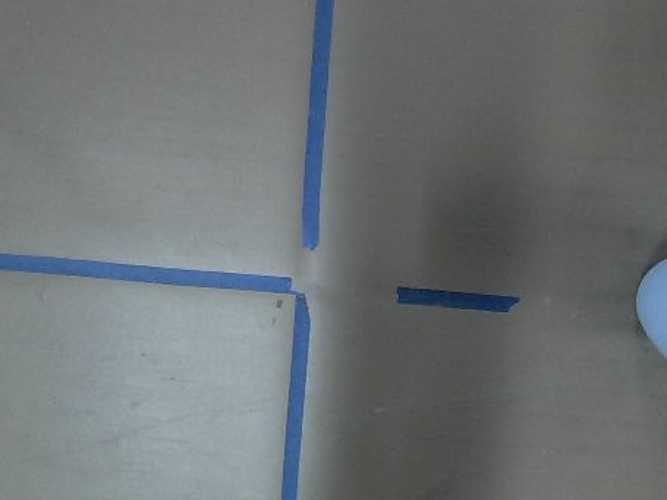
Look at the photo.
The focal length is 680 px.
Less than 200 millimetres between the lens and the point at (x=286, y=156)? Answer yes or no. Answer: No
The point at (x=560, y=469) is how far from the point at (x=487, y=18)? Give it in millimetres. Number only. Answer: 277
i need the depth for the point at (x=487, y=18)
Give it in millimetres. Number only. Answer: 387
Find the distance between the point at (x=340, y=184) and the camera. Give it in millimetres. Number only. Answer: 400
